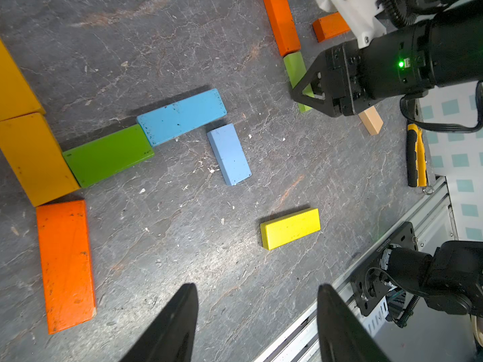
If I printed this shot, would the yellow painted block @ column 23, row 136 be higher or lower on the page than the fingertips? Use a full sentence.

In the shot, the yellow painted block @ column 23, row 136 appears higher than the fingertips.

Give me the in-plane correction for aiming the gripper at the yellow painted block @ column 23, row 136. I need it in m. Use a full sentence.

The planar move that aligns the end effector with the yellow painted block @ column 23, row 136 is 0.167 meters to the left and 0.035 meters up.

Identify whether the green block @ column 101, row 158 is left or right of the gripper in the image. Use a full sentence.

In this image, the green block @ column 101, row 158 sits on the gripper's left.

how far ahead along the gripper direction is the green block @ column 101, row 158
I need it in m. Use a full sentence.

The green block @ column 101, row 158 lies ahead of the gripper tips, along the gripper axis, by 0.108 meters.

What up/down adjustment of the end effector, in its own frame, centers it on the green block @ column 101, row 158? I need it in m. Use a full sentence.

The up/down move of the end effector in its own frame that lines it up with the green block @ column 101, row 158 is 0.012 meters up.

